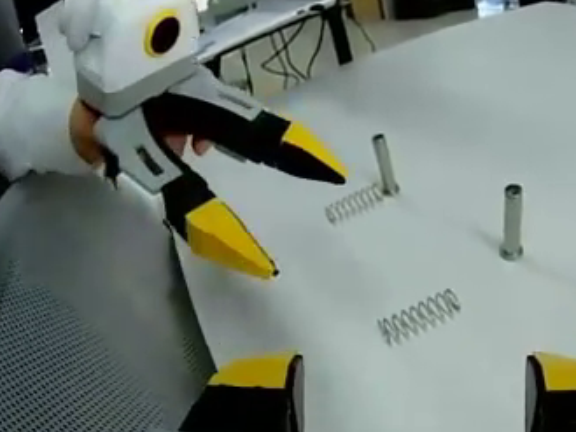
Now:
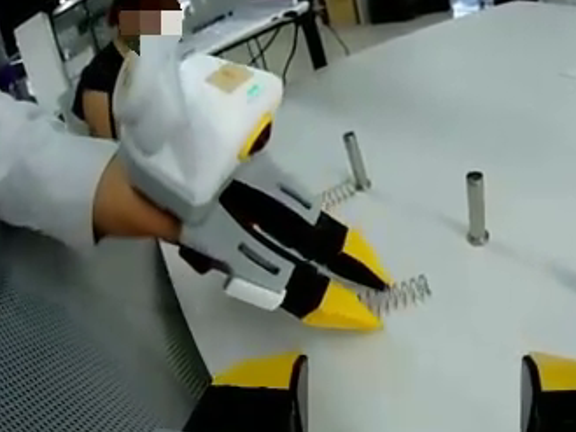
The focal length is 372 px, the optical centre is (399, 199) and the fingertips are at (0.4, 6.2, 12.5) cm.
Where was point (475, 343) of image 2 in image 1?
[500, 360]
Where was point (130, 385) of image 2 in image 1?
[138, 391]
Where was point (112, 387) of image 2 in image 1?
[119, 392]
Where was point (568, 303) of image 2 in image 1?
out of view
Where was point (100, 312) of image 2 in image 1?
[110, 313]
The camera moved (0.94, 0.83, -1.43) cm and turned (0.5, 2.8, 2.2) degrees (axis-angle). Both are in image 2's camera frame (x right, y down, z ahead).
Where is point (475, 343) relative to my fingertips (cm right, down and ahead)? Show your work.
Same point in image 1: (500, 360)
Lens distortion: too large to triangulate
Depth ≈ 20.7 cm
Right of the camera ≈ 4.5 cm
Down from the camera ≈ 8.6 cm
From the fingertips = (right, down, depth) − fingertips = (4.5, 8.6, 20.7) − (0.4, 6.2, 12.5) = (4.1, 2.4, 8.2) cm
Would the fingertips close on that exact spot? no
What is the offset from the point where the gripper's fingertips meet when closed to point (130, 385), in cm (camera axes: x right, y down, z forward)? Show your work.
Same point in image 1: (138, 391)
Lens distortion: too large to triangulate
Depth ≈ 17.7 cm
Right of the camera ≈ -18.1 cm
Down from the camera ≈ 12.6 cm
From the fingertips = (right, down, depth) − fingertips = (-18.1, 12.6, 17.7) − (0.4, 6.2, 12.5) = (-18.5, 6.4, 5.2) cm
Would the fingertips close on that exact spot? no
